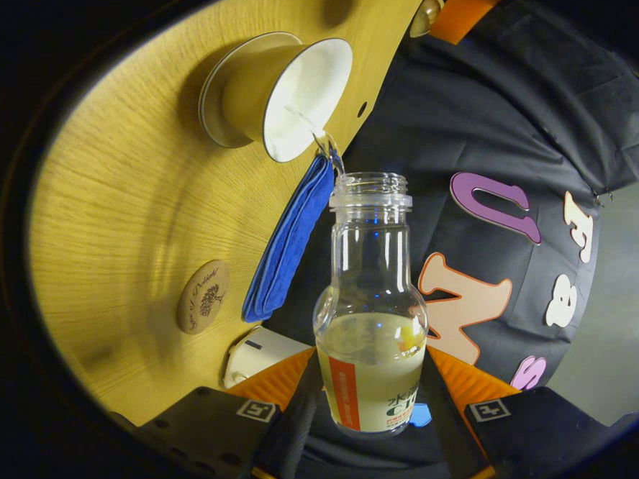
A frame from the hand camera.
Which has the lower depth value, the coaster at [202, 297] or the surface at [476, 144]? The coaster at [202, 297]
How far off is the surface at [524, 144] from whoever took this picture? 55.4 centimeters
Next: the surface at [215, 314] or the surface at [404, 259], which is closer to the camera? The surface at [404, 259]
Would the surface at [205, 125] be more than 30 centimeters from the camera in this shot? No
